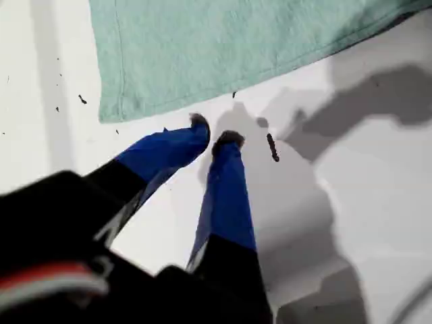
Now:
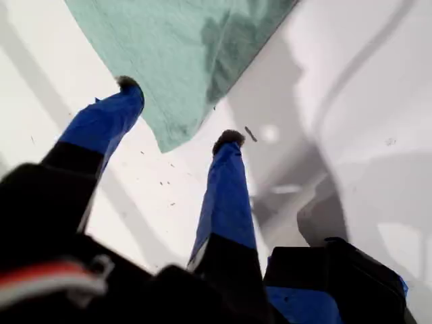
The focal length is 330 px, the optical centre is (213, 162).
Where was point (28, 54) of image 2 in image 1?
out of view
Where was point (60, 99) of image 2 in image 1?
[53, 47]
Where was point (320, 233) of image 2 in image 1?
out of view
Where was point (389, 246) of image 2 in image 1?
out of view
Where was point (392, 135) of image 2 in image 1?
out of view
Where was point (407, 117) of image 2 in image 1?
out of view
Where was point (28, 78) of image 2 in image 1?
[29, 11]
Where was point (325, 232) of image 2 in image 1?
out of view
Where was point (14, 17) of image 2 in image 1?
out of view
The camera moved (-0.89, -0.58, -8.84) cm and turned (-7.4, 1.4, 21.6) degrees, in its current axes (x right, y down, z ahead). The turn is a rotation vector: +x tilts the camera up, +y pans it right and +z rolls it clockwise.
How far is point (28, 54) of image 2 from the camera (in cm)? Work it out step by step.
In image 1: out of view, so can't triangulate
Estimated depth ≈ 33.4 cm
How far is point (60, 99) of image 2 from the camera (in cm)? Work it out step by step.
In image 1: (53, 47)
Lens distortion: small
With the camera's turn undone = (53, 47) rotated by (7.4, -1.4, -21.6) degrees = (-5, 70)
Parallax in x = -5 - 60 = -65 px
Pixels from centre = -5 - 213 = -218 px
Depth = (focal length × move right - pixels from centre × move ahead) / parallax = (330 × (-0.89) - (-218) × (-8.84)) / (-65) = (-293.7 - 1927.12) / (-65) = -2220.82 / (-65) = 34.2 cm
